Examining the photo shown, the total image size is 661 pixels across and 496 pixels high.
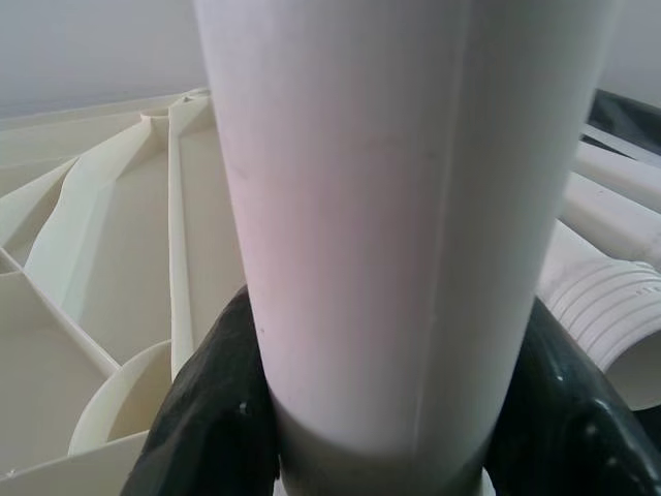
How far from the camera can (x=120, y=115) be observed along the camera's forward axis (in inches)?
17.29

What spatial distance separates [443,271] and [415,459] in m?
0.026

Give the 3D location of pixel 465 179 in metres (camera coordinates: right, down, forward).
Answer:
(0.016, -0.007, 0.050)

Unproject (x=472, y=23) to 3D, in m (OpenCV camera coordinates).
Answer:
(0.015, -0.023, 0.043)

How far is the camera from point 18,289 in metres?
0.194

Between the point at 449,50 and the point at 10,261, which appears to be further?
the point at 10,261

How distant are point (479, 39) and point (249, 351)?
0.050 m

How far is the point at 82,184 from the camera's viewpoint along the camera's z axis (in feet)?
0.998

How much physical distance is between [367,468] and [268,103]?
50 millimetres

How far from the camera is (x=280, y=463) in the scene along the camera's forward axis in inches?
2.63

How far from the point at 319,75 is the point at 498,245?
0.031 m

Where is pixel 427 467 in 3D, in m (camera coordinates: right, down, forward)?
(0.014, 0.031, 0.057)

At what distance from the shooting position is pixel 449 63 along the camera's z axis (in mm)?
45

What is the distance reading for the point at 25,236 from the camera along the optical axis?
250 millimetres

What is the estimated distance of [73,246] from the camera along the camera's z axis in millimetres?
230

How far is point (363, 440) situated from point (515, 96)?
47 mm

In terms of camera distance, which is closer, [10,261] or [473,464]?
[473,464]

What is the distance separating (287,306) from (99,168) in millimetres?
336

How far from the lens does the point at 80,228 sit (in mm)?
247

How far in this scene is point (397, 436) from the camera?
0.055m
